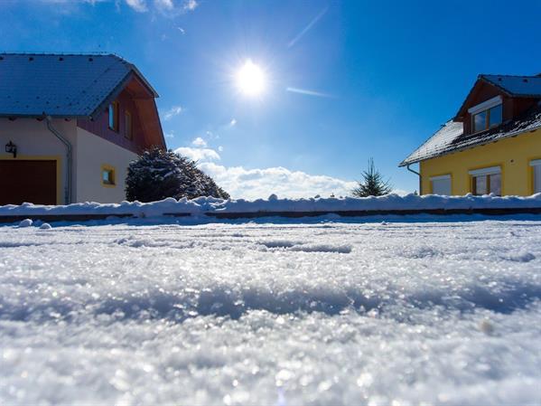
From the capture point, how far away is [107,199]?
9.78 meters

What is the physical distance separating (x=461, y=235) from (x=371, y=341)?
1.36 m

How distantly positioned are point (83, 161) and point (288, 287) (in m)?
9.56

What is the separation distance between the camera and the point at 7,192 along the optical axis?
27.1ft

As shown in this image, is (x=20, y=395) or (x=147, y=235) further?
(x=147, y=235)

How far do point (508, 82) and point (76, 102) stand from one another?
13.2 m

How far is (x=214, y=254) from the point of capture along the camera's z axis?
109 centimetres

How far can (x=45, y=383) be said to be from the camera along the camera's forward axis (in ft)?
1.31

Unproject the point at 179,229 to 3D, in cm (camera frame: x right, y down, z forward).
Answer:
(-66, 19, 212)

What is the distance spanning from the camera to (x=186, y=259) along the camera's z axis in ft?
3.26

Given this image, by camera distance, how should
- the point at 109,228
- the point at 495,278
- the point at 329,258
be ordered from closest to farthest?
the point at 495,278 → the point at 329,258 → the point at 109,228

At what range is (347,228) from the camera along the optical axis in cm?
206

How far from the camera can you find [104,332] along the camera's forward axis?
0.52 meters

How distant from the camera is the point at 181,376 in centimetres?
41

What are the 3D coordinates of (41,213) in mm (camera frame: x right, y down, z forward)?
(-2269, 109, 2891)

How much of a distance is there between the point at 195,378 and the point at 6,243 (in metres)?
1.50

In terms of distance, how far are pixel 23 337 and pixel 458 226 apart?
230cm

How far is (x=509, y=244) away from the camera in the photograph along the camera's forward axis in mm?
1220

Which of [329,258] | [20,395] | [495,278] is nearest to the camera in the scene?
[20,395]

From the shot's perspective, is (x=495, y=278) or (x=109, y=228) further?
(x=109, y=228)

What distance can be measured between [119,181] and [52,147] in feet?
8.97

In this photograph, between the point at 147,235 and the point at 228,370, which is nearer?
the point at 228,370

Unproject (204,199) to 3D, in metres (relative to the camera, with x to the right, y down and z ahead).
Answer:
(-0.75, -0.04, 3.32)
